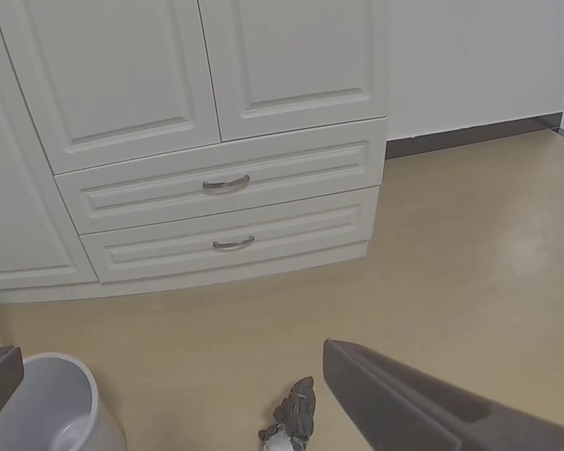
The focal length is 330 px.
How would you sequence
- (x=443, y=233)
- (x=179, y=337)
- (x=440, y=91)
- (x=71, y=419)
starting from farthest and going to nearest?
(x=440, y=91) → (x=443, y=233) → (x=179, y=337) → (x=71, y=419)

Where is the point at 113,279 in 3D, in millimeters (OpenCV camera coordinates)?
(-467, 165, 844)

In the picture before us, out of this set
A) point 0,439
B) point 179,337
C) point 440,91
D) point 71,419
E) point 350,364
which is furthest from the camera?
point 440,91

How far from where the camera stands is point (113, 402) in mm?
649

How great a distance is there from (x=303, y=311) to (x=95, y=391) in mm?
569

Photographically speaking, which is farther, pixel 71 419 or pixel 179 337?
pixel 179 337

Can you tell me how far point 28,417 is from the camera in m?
0.47

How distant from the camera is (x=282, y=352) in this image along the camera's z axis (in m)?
0.80

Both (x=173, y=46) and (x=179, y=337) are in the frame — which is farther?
(x=179, y=337)

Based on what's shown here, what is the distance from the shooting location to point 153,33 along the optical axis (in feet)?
1.69

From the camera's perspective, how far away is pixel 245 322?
863 millimetres

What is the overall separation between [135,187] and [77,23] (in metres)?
0.38

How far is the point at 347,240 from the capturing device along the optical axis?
0.97m

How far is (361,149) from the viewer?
800 mm

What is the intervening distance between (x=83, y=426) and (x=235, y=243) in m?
0.58

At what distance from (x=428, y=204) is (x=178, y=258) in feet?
3.09

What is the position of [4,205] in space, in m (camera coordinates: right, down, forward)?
(-0.676, -0.035, 0.613)

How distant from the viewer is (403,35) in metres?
1.24

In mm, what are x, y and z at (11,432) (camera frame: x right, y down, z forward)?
(-456, 414, 413)

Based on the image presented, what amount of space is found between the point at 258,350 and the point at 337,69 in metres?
0.66

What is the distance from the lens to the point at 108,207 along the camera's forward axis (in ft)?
2.31

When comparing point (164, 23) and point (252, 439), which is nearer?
point (164, 23)

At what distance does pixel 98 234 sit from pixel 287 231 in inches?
19.51
